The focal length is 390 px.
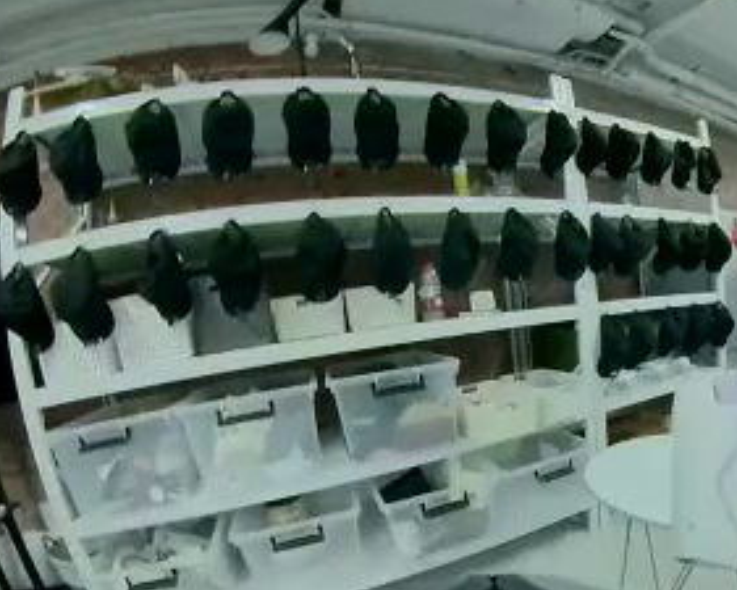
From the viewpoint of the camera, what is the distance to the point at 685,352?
5.020ft

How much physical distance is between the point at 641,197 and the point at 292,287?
205.8 cm

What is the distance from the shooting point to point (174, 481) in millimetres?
1150

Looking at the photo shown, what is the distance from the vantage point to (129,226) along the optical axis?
3.858 feet

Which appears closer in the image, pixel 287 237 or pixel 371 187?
pixel 287 237

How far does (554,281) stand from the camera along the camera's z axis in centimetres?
200.1

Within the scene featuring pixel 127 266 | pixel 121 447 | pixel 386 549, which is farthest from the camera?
pixel 127 266

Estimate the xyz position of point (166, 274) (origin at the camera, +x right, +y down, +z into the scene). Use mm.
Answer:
(-558, -70, 1114)

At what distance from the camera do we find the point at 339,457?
4.178 feet

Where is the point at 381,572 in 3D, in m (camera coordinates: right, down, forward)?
(-0.001, 0.975, 1.202)

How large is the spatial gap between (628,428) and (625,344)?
749 millimetres

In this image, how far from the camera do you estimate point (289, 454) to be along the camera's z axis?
1235 mm

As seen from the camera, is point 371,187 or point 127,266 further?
point 371,187

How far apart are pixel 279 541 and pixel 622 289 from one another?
2242 mm

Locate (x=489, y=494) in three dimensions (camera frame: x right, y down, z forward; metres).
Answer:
(0.399, 0.693, 1.212)

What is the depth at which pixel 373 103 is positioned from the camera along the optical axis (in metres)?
1.276

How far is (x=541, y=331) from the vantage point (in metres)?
1.952

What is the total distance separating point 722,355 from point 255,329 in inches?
87.92

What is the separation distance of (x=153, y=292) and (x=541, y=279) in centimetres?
175.3

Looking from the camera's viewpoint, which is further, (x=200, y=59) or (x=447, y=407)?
(x=200, y=59)

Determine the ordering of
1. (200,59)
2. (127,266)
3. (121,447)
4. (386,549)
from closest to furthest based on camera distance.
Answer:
1. (121,447)
2. (386,549)
3. (127,266)
4. (200,59)

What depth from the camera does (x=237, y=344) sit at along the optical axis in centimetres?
125.8

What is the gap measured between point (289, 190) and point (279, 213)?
2.266ft
